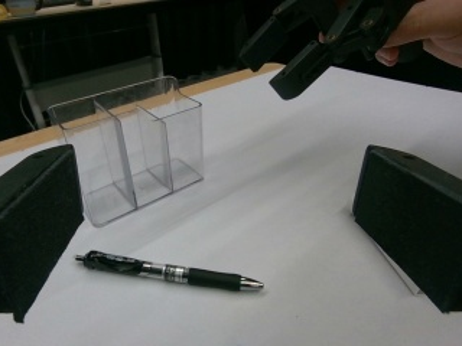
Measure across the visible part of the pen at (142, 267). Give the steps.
Actual size ≈ 14.9 cm
Opposite edges: (75, 256), (262, 288)
Size in the image = √((262 - 75)² + (288 - 256)²) = 190 px
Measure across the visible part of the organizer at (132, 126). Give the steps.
Actual size ≈ 11.6 cm
Opposite edges: (117, 89), (158, 199)
Size in the image = √((158 - 117)² + (199 - 89)²) = 117 px
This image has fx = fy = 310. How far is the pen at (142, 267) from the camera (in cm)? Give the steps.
Depth = focal length × actual size / size in the image = 310 × 14.9 / 190 = 24.3 cm
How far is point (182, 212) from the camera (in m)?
0.305
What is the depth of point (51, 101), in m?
1.728
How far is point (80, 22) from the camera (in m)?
1.129
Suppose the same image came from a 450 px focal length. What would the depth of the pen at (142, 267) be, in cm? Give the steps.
Depth = focal length × actual size / size in the image = 450 × 14.9 / 190 = 35.3 cm
